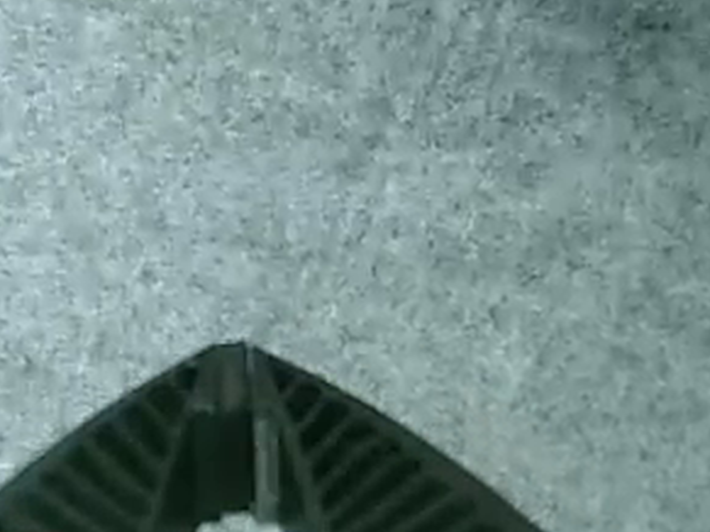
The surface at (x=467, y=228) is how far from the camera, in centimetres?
23.2 centimetres
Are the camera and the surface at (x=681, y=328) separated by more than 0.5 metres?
no
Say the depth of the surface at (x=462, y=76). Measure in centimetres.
22.3 centimetres
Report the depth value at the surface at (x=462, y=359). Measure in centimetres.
24.0 centimetres
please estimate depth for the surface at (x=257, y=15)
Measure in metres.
0.220 metres
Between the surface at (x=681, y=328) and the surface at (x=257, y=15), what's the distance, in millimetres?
111 millimetres
